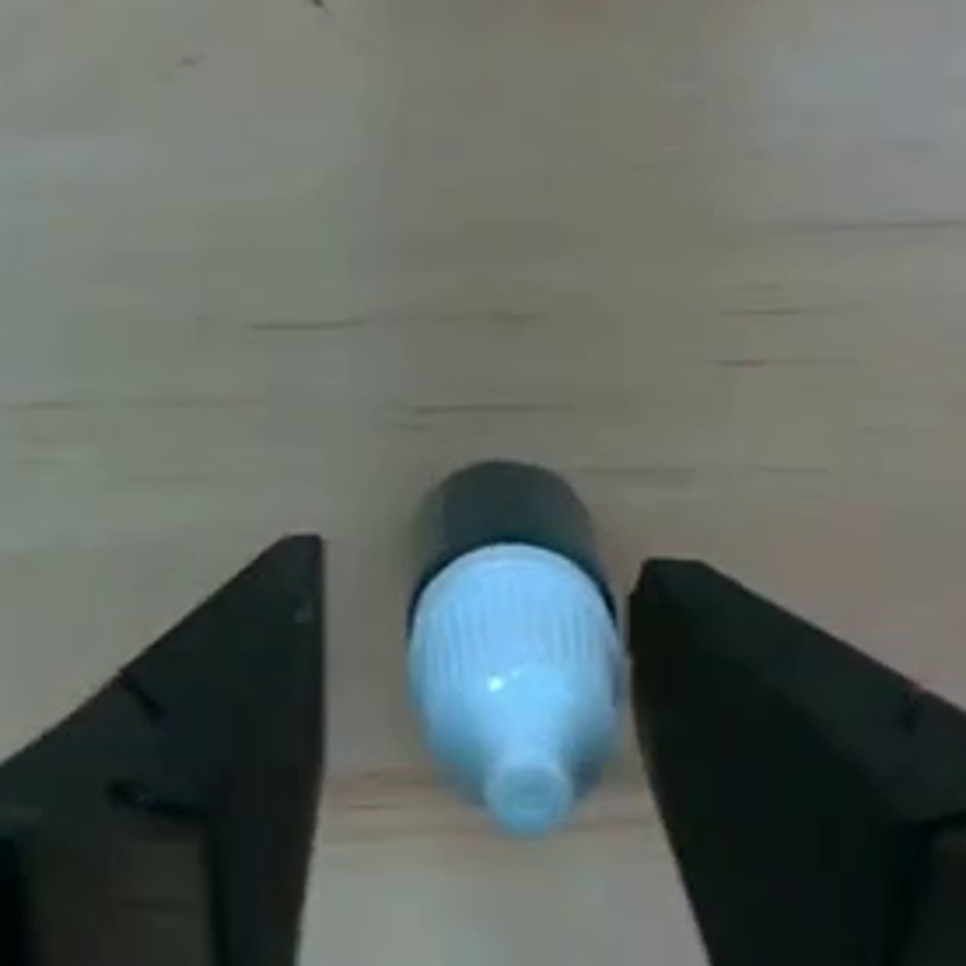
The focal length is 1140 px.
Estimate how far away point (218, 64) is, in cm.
13.0
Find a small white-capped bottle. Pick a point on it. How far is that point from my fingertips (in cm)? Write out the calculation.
Where the fingertips would meet: at (493, 595), depth ≈ 11.0 cm
Small white-capped bottle: at (512, 624), depth ≈ 9.5 cm
Forward = object depth - fingertip depth = 9.5 - 11.0 = -1.5 cm
Right of the fingertips ≈ 0.0 cm
Down from the fingertips ≈ 0.0 cm
Distance = sqrt(forward^2 + right^2 + down^2) = sqrt((-1.5)^2 + 0.0^2 + 0.0^2) = 1.5 cm
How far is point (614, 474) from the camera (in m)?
0.14
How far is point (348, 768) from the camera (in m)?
0.15
